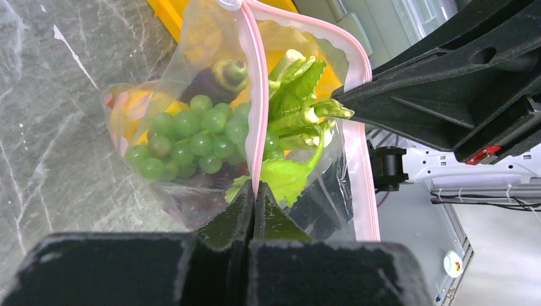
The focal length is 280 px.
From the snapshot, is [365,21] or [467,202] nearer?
[365,21]

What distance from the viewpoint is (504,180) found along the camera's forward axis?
2.265 feet

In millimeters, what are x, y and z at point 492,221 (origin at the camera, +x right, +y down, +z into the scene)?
(775, 233, 948)

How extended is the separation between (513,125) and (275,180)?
0.13m

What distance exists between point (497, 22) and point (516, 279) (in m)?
1.34

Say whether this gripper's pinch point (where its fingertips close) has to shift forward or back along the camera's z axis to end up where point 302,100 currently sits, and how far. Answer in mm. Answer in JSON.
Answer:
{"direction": "forward", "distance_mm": 22}

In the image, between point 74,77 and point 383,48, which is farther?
point 383,48

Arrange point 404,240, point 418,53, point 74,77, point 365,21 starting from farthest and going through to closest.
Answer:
1. point 404,240
2. point 365,21
3. point 74,77
4. point 418,53

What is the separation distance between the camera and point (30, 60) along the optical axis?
1.176 ft

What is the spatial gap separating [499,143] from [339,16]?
0.48 meters

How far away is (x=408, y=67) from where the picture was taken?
14.9 cm

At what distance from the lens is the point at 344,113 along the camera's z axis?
167mm

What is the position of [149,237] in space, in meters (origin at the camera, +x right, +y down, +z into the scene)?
(-0.015, 0.010, 0.034)

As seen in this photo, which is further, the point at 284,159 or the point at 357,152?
the point at 357,152

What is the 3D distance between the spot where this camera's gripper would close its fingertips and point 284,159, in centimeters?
2.7

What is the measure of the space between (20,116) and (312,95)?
1.264 feet

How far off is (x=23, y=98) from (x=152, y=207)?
21.5cm

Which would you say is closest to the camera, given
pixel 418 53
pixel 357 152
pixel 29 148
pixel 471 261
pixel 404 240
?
pixel 418 53

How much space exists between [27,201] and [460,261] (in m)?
1.02

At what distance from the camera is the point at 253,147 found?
0.456 feet

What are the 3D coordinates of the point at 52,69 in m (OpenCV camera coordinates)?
(-0.295, -0.116, 0.370)

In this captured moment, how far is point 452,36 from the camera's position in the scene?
0.14 m

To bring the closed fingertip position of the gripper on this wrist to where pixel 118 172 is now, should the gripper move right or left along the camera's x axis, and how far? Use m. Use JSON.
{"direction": "left", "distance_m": 0.212}

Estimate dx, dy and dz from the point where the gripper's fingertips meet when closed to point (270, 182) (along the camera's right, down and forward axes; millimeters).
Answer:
(7, -1, 13)

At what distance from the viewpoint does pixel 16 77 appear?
34.9 cm

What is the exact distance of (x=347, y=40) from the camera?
0.514ft

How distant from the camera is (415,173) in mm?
507
